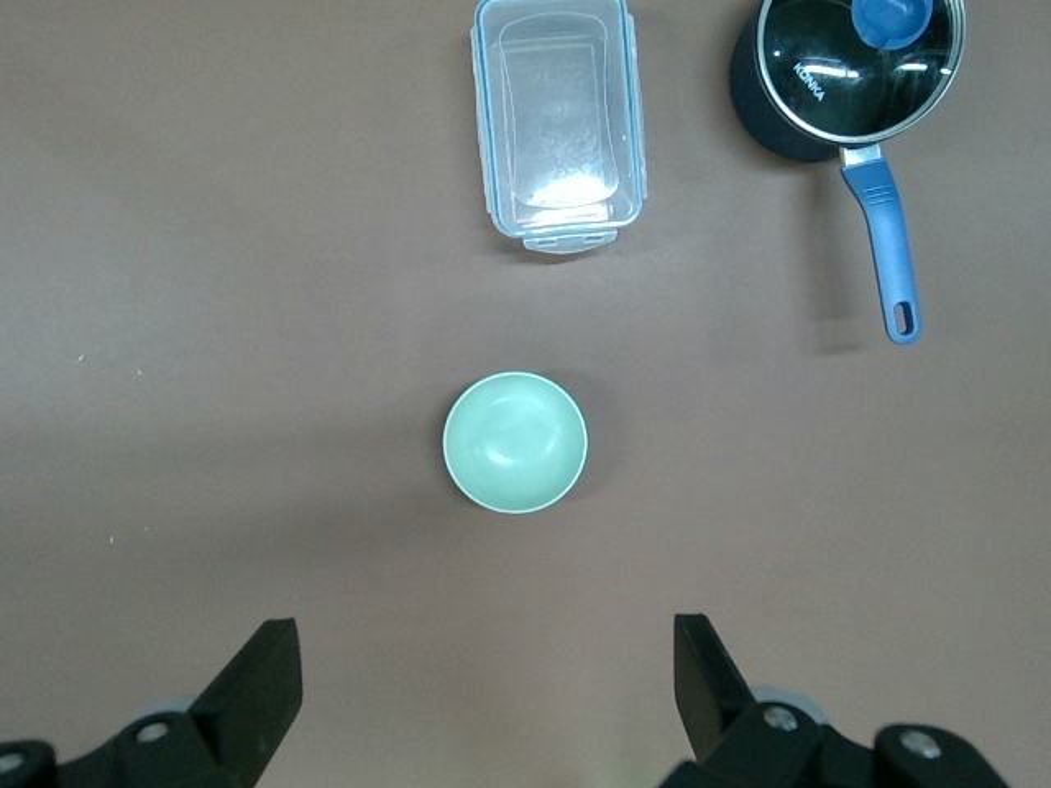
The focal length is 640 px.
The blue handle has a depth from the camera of 0.532 metres.
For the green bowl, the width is 0.141 metres.
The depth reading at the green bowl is 0.632 metres.
